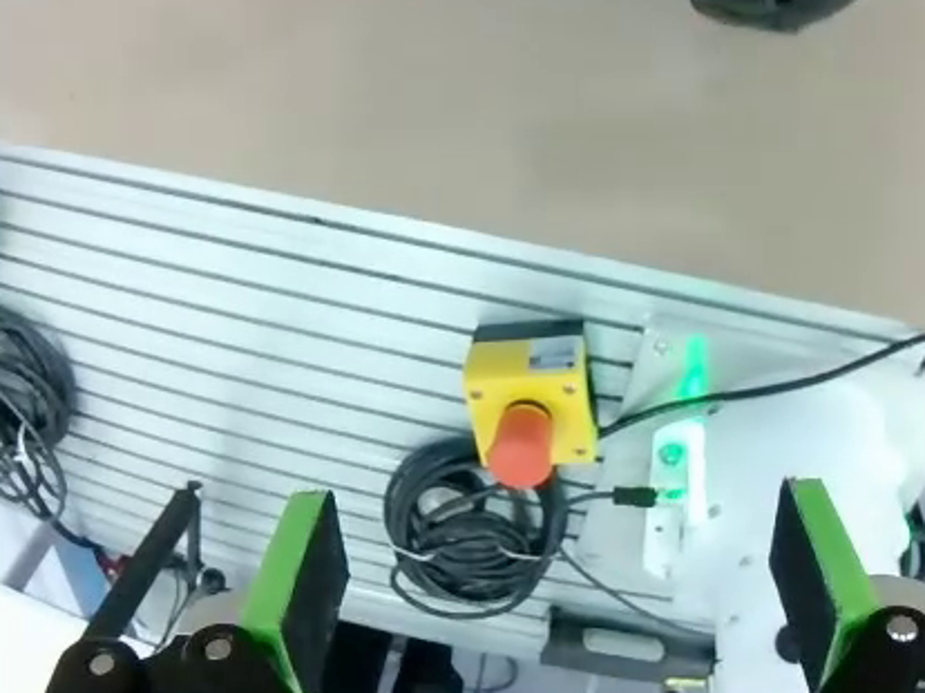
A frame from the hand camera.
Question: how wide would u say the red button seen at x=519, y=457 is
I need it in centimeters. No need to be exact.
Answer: 3 centimeters

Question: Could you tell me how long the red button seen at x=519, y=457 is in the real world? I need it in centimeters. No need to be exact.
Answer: I'd put the red button seen at x=519, y=457 at 5 centimeters.

